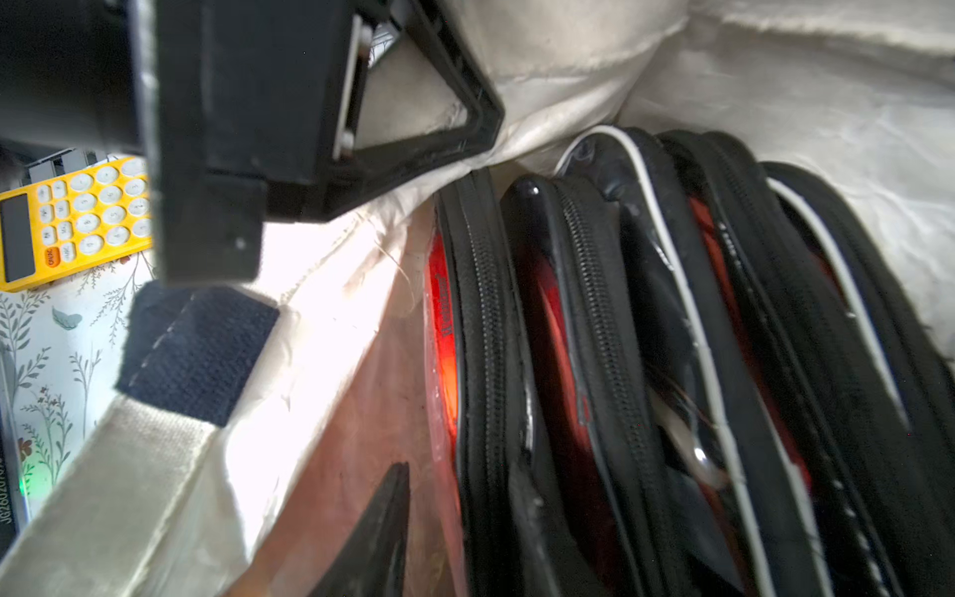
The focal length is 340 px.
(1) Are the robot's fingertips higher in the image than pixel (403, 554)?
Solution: Yes
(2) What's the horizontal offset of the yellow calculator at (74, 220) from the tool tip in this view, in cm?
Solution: Left by 31.2 centimeters
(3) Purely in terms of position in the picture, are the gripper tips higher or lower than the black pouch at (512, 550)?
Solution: Higher
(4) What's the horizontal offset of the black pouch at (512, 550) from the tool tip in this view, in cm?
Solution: Right by 1.2 centimeters
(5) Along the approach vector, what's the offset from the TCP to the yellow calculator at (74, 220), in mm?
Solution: About 197 millimeters
